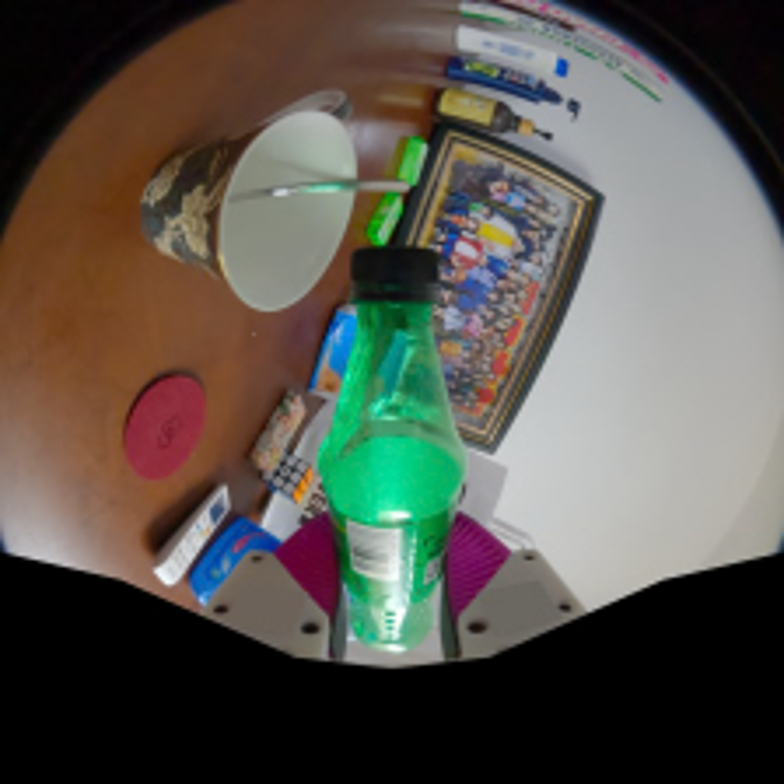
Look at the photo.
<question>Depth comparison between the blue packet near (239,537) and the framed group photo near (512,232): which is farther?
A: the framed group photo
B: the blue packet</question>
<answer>A</answer>
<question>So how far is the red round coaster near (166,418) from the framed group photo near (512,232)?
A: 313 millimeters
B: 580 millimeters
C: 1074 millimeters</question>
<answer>B</answer>
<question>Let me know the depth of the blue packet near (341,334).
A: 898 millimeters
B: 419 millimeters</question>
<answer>B</answer>
